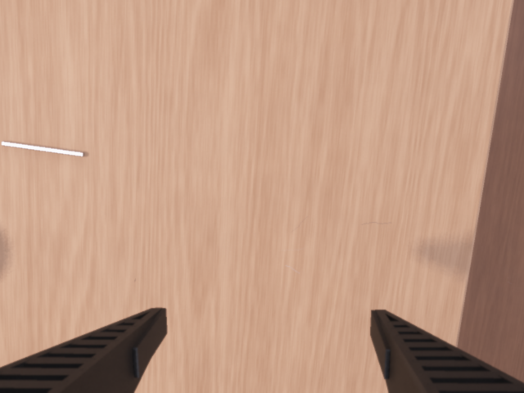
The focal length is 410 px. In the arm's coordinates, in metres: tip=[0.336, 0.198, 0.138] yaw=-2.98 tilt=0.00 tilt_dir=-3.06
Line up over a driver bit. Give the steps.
Driver bit: pixel (42, 148)
Going straight down, the gripper lands at: (284, 230)
Gap right in the picture ≈ -0.136 m
Gap up in the picture ≈ 0.049 m
Picture right, in the arm's axes = (cos(yaw), sin(yaw)) = (cos(-2.98), sin(-2.98)) = (-0.987, -0.161)
Picture up, in the arm's axes = (-sin(yaw), cos(yaw)) = (0.161, -0.987)
Move = gap right · picture right + gap up · picture up = -0.136 · (-0.987, -0.161) + 0.049 · (0.161, -0.987) = (0.142, -0.026) m
Goal = tip + move = (0.336, 0.198) + (0.142, -0.026) = (0.478, 0.172) m
Distance to move = √(0.142² + (-0.026)²) = 0.144 m
Lined up to begin with (within 0.02 m)? 0.144 ≥ 0.02, so no
